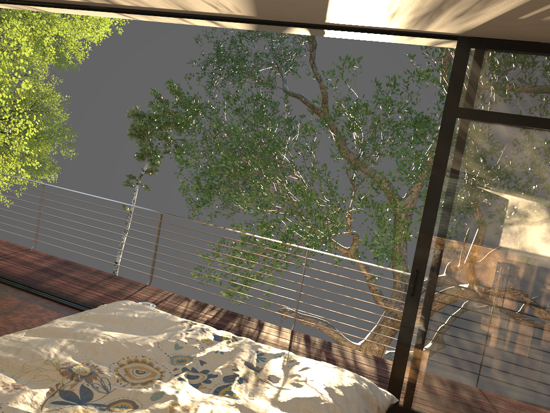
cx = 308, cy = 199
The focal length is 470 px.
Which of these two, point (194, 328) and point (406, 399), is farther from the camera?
point (406, 399)

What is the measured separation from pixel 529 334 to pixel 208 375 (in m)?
1.91

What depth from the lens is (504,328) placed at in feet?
9.36

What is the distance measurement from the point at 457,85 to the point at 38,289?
12.7 feet

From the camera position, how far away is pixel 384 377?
147 inches

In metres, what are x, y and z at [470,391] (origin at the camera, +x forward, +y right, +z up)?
(2.92, 1.00, -1.18)

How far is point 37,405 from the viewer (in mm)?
1545

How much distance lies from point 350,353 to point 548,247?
198 cm

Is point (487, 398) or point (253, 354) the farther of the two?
point (487, 398)

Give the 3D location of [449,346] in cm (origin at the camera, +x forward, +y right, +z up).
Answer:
(296, 88, -91)

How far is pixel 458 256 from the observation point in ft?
9.65

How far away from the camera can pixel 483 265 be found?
289 cm

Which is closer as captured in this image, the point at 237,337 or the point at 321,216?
the point at 237,337

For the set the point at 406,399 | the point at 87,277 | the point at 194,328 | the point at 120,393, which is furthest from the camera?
the point at 87,277

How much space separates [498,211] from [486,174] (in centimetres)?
23

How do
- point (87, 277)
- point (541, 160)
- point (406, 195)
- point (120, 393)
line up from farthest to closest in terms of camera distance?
point (406, 195) > point (87, 277) > point (541, 160) > point (120, 393)

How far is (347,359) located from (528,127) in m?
2.31

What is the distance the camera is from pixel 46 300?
13.2 feet

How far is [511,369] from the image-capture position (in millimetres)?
2841

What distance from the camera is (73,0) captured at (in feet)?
12.2

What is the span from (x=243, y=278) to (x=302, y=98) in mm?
5379

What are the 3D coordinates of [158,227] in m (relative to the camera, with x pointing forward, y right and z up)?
(4.95, -1.56, -0.30)

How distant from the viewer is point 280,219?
24.5 ft
